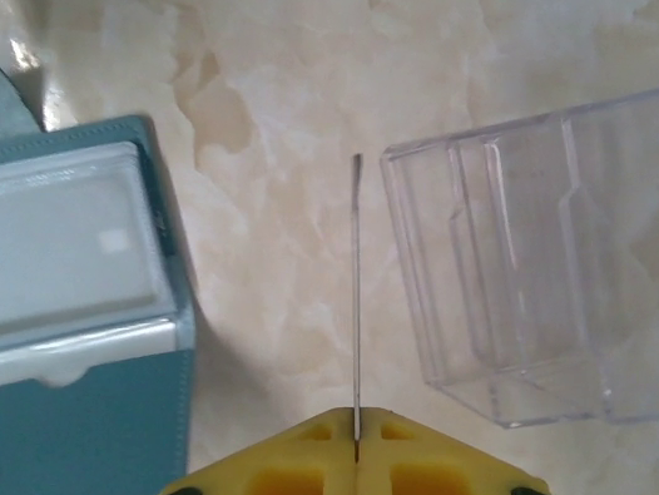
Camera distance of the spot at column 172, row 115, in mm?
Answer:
201
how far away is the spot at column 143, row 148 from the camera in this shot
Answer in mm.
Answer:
199
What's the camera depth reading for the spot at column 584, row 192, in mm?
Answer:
201
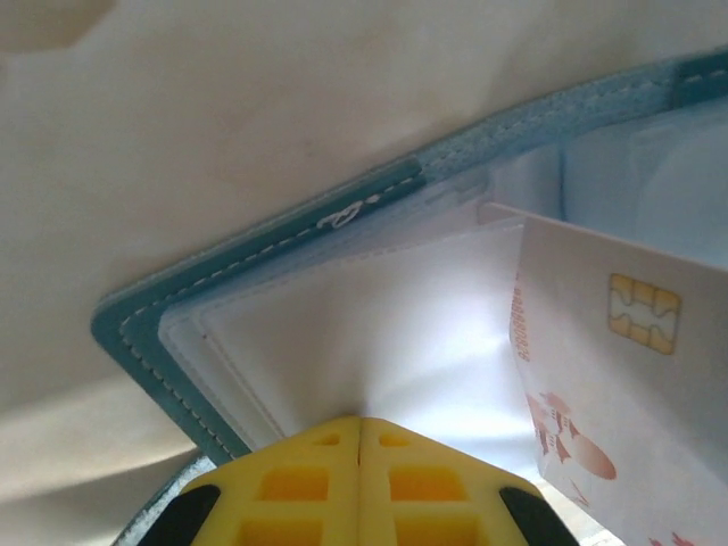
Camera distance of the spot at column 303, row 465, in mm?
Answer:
71
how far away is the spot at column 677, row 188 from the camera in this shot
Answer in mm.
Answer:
90
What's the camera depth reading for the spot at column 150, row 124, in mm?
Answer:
59
